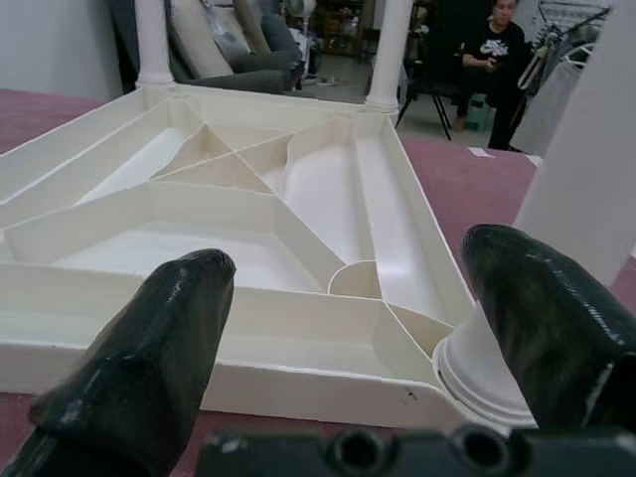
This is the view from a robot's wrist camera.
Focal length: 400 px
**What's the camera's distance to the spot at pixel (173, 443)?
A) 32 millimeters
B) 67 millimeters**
B

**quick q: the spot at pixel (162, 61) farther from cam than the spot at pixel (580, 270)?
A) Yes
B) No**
A

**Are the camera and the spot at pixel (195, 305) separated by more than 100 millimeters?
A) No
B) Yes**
A

